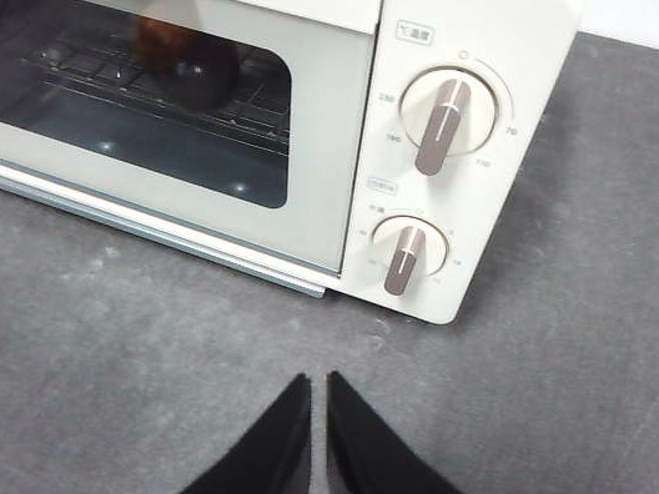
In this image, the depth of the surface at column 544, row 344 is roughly three hundred thirty-four millimetres.
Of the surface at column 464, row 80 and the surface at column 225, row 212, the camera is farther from the surface at column 225, row 212.
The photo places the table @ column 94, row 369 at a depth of two hundred ninety-six millimetres.
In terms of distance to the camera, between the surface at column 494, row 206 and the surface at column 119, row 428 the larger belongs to the surface at column 119, row 428.
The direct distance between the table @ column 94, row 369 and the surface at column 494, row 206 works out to two hundred nineteen millimetres.
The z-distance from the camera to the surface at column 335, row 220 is two hundred eighty millimetres.
